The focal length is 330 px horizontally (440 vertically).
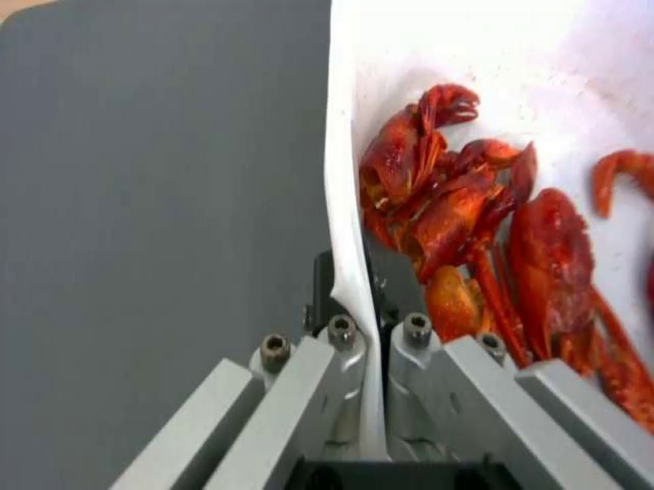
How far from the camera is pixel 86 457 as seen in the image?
5.91 inches

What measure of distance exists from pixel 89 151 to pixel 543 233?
0.892 feet

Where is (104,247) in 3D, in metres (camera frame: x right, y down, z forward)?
(-0.128, 0.001, 0.189)

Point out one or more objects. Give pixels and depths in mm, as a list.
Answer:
- shells (471,224): 167 mm

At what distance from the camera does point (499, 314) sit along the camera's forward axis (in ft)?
0.537

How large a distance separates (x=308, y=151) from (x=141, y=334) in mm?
123

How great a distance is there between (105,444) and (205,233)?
9.1 cm

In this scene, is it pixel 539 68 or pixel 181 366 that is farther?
pixel 539 68

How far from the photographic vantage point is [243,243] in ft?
0.624

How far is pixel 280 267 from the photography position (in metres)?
0.184

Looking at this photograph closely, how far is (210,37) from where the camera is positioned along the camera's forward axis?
0.252 m

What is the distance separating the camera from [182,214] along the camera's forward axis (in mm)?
197

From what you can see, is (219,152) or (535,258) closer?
(535,258)

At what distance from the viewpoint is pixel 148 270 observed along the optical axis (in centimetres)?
18.4

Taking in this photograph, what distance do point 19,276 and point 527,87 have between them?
0.306 m

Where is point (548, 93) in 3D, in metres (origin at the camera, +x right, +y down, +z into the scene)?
(0.134, -0.069, 0.199)

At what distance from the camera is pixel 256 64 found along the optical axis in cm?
24.0

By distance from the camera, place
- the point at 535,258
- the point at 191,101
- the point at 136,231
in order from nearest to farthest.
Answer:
1. the point at 535,258
2. the point at 136,231
3. the point at 191,101
